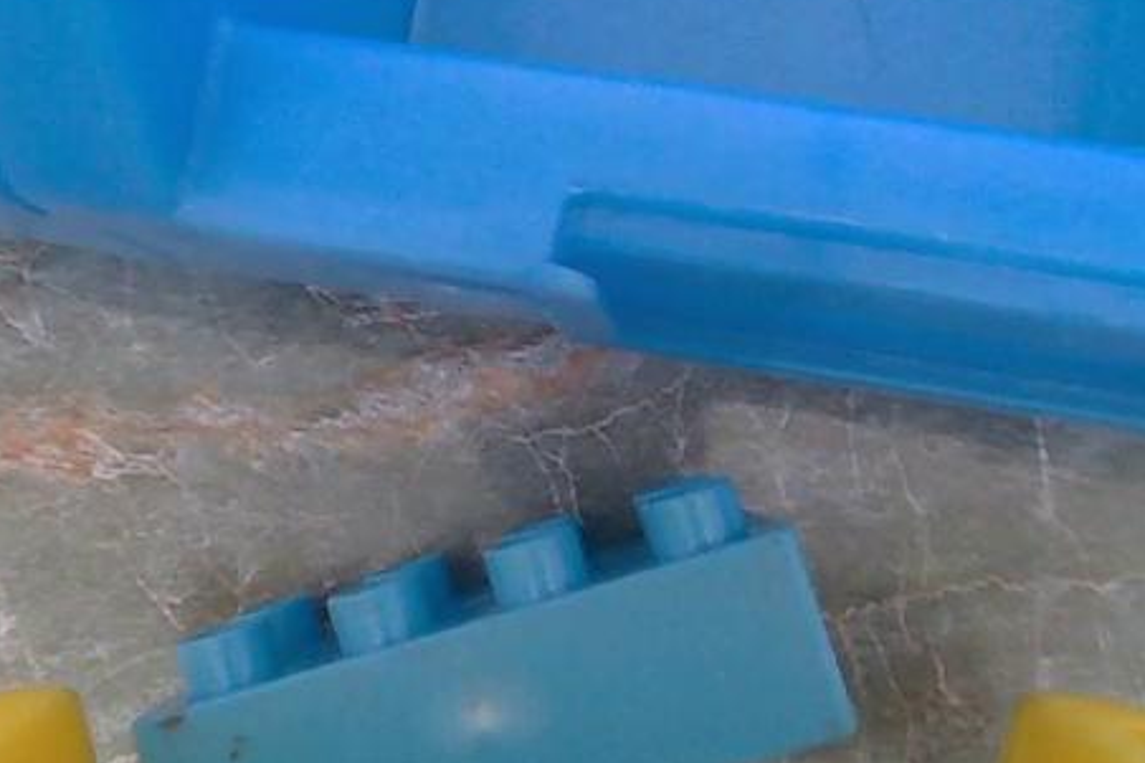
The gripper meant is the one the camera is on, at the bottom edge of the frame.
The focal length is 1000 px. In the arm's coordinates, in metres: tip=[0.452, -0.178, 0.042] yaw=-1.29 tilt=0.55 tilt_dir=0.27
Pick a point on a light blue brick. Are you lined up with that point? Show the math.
Light blue brick: pixel (495, 733)
Going straight down, the gripper lands at: (542, 739)
Offset right in the picture ≈ -0.005 m
Offset up in the picture ≈ 0.002 m
Picture right, in the arm's axes = (cos(yaw), sin(yaw)) = (cos(-1.29), sin(-1.29)) = (0.277, -0.961)
Picture up, in the arm's axes = (-sin(yaw), cos(yaw)) = (0.961, 0.277)
Move = offset right × picture right + offset up × picture up = -0.005 × (0.277, -0.961) + 0.002 × (0.961, 0.277) = (0.001, 0.005) m
Goal = tip + move = (0.452, -0.178) + (0.001, 0.005) = (0.453, -0.173) m
Distance to move = √(0.001² + 0.005²) = 0.005 m
Lined up (within 0.02 m)? 0.005 < 0.02, so yes
